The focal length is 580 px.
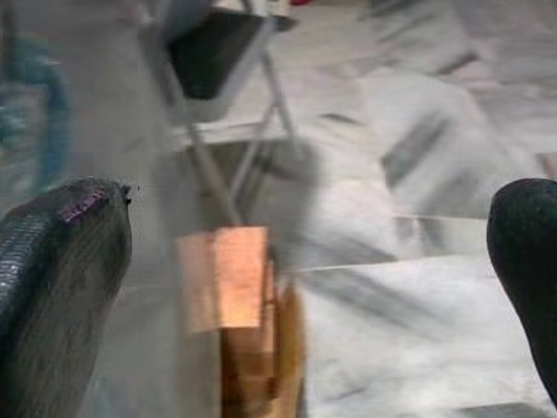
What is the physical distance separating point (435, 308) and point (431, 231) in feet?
0.65

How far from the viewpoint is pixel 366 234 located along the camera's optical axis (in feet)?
3.89

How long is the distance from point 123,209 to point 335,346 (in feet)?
3.04

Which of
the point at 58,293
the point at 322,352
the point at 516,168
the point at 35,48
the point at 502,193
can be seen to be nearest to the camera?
the point at 58,293

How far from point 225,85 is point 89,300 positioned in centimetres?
86.9

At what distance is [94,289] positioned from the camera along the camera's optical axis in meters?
0.09

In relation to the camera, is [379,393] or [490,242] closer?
[490,242]

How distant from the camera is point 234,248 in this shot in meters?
0.92

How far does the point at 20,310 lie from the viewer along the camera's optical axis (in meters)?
0.06

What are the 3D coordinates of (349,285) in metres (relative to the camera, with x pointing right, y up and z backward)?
(0.133, -0.142, -1.086)

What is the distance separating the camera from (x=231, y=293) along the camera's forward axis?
2.782 ft

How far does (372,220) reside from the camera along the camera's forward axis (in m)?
1.22

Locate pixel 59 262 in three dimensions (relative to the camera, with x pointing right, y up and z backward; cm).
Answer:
(-2.7, -0.7, -7.2)

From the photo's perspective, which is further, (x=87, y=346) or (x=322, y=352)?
(x=322, y=352)

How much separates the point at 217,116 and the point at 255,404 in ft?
1.49

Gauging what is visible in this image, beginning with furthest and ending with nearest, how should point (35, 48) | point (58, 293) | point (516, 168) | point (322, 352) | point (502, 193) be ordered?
point (516, 168) → point (322, 352) → point (35, 48) → point (502, 193) → point (58, 293)

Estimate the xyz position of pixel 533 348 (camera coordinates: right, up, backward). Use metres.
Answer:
(0.041, -0.022, -0.092)

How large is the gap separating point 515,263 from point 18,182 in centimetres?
21.1

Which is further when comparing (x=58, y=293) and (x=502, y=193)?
(x=502, y=193)

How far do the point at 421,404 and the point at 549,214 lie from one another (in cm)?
89.3

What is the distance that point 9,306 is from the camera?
0.208ft

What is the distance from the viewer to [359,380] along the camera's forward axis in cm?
94.2

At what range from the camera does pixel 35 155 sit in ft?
0.86
